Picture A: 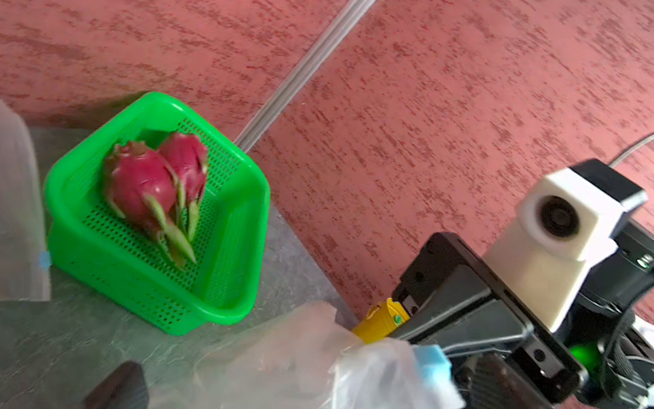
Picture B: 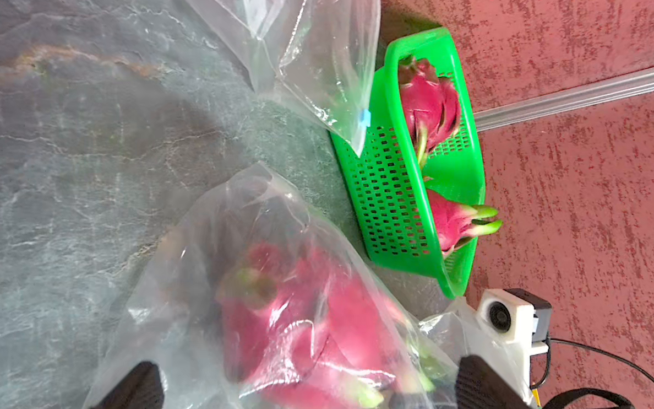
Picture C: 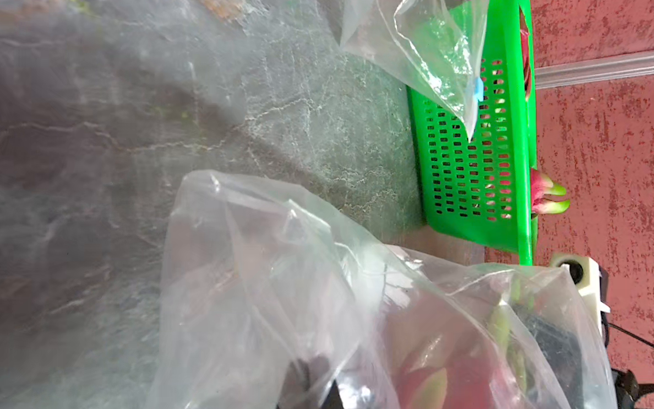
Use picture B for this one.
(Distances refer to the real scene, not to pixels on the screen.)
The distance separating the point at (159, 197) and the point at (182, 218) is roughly 2 cm.
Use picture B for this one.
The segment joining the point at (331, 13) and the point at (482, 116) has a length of 70 cm.
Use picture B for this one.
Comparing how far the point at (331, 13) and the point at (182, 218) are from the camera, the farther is the point at (331, 13).
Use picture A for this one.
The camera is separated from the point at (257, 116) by 94 cm.
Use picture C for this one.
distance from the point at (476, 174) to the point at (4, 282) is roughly 31 cm
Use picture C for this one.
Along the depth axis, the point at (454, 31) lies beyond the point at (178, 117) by 8 cm.
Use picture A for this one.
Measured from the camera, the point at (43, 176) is 47 cm away.
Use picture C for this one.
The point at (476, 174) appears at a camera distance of 32 cm.
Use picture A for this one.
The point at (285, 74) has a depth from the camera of 88 cm.
